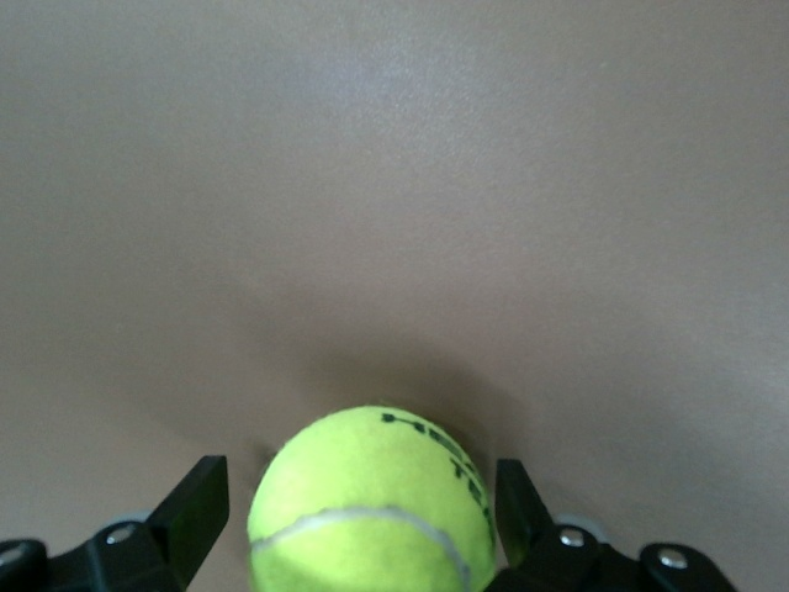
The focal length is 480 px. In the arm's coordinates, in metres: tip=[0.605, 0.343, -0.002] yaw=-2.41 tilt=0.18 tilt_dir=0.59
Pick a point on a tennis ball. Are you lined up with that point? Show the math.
Tennis ball: at (371, 502)
Where the gripper would land: (366, 471)
Gap right in the image ≈ 0.014 m
Gap up in the image ≈ 0.017 m (measured parallel to the ground, though from here the point appears below the landing spot)
Image right, in the arm's axes = (cos(yaw), sin(yaw)) = (cos(-2.41), sin(-2.41)) = (-0.744, -0.668)
Image up, in the arm's axes = (-sin(yaw), cos(yaw)) = (0.668, -0.744)
Move = gap right × image right + gap up × image up = 0.014 × (-0.744, -0.668) + 0.017 × (0.668, -0.744) = (0.001, -0.022) m
New position = tip + move = (0.605, 0.343) + (0.001, -0.022) = (0.606, 0.321) m
Length of the move = √(0.001² + (-0.022)²) = 0.022 m
Lined up (within 0.02 m)? 0.022 ≥ 0.02, so no
